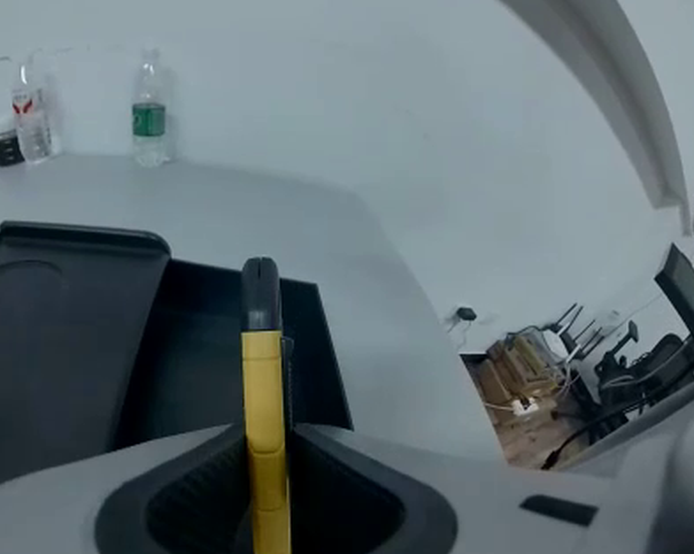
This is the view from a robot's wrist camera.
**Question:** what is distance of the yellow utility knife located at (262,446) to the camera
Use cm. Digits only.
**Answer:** 8.6

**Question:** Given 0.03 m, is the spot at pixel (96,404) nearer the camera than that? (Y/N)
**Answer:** N

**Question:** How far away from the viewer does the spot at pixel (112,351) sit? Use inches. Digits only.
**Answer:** 3.6

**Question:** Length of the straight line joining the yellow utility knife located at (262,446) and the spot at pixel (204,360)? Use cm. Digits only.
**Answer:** 12.0

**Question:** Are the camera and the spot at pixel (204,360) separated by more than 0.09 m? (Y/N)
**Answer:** Y

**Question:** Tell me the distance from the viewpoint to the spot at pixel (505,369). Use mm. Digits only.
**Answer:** 1497

